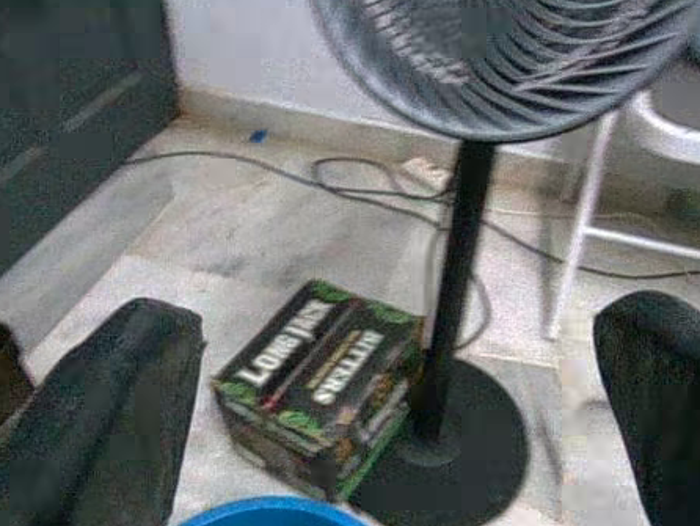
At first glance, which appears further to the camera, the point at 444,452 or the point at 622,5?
the point at 444,452

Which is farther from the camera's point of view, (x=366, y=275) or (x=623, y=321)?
(x=366, y=275)

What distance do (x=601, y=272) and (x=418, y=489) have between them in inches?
21.15

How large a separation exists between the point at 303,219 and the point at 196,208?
205 mm

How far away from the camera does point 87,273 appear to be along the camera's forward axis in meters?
1.082

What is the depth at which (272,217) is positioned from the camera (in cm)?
120.4

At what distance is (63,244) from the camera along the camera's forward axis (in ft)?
3.709

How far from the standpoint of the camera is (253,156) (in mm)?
1348

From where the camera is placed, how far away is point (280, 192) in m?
1.261

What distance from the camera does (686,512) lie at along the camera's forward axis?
0.256 ft

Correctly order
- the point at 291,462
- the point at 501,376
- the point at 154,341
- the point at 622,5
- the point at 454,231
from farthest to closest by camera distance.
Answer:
the point at 501,376
the point at 291,462
the point at 454,231
the point at 622,5
the point at 154,341

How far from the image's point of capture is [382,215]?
47.69 inches

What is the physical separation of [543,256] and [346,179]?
419 mm

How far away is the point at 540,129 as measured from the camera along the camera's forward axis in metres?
0.392

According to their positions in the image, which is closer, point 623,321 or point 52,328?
point 623,321

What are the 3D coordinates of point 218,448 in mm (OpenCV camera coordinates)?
(-176, 248, 850)

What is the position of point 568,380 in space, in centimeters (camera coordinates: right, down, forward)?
(32.2, 17.4, 92.9)

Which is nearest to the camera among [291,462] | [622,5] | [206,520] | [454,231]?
[622,5]

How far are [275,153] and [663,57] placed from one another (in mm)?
1058

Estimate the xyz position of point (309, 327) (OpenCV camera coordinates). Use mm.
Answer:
(-52, 83, 820)

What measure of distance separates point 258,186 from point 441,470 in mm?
692

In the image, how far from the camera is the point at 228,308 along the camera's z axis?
3.393 feet

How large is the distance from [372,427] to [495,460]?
17.5cm
